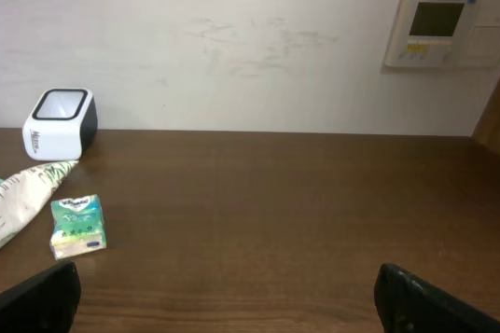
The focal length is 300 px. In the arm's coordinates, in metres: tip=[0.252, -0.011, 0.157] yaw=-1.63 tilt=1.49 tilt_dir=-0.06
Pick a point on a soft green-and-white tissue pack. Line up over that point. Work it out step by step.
Soft green-and-white tissue pack: at (77, 238)
Where the gripper would land: below the image
Offset right in the image ≈ -0.151 m
Offset up in the image ≈ 0.169 m
Image right, in the arm's axes = (cos(yaw), sin(yaw)) = (cos(-1.63), sin(-1.63)) = (-0.059, -0.998)
Image up, in the arm's axes = (-sin(yaw), cos(yaw)) = (0.998, -0.059)
Move = offset right * image right + offset up * image up = -0.151 * (-0.059, -0.998) + 0.169 * (0.998, -0.059) = (0.178, 0.141) m
Target = tip + move = (0.252, -0.011) + (0.178, 0.141) = (0.430, 0.130) m
Length of the move = sqrt(0.178^2 + 0.141^2) = 0.227 m
Lined up already (within 0.02 m)? 0.227 >= 0.02, so no
